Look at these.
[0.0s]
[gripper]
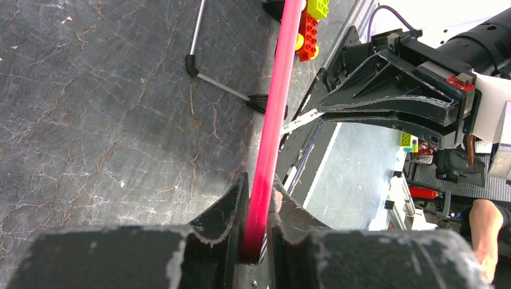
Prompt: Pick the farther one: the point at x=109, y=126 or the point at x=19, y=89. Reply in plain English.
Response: Between the point at x=19, y=89 and the point at x=109, y=126, the one that lies farther from the camera is the point at x=109, y=126.

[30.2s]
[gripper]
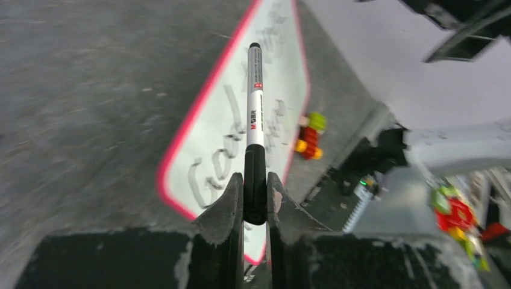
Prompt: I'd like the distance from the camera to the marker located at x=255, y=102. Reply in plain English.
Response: The distance from the camera to the marker located at x=255, y=102 comes out to 0.167 m.

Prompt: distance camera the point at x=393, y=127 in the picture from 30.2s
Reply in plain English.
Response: Along the camera's viewing axis, the point at x=393, y=127 in the picture from 30.2s is 0.843 m out.

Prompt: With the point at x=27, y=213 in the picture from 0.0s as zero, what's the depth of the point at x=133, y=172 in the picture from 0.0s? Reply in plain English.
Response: The point at x=133, y=172 in the picture from 0.0s is more remote from the camera than the point at x=27, y=213 in the picture from 0.0s by 0.058 m.

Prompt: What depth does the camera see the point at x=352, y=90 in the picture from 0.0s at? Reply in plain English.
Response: The estimated depth of the point at x=352, y=90 in the picture from 0.0s from the camera is 0.266 m.

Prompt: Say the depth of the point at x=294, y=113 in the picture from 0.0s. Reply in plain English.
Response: From the lens, the point at x=294, y=113 in the picture from 0.0s is about 0.456 m away.

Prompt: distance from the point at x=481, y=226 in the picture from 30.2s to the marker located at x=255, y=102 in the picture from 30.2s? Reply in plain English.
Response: The distance from the point at x=481, y=226 in the picture from 30.2s to the marker located at x=255, y=102 in the picture from 30.2s is 1.157 m.

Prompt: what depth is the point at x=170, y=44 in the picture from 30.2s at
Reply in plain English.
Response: The camera is separated from the point at x=170, y=44 in the picture from 30.2s by 0.504 m.

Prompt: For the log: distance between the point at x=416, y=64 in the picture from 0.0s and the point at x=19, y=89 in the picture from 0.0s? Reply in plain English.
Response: Taking depth into account, the point at x=416, y=64 in the picture from 0.0s and the point at x=19, y=89 in the picture from 0.0s are 0.334 m apart.

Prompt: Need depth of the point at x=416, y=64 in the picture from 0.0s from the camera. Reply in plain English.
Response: The camera is separated from the point at x=416, y=64 in the picture from 0.0s by 0.239 m.

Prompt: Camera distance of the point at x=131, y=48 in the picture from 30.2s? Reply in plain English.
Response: Seen from the camera, the point at x=131, y=48 in the picture from 30.2s lies at a depth of 0.461 m.

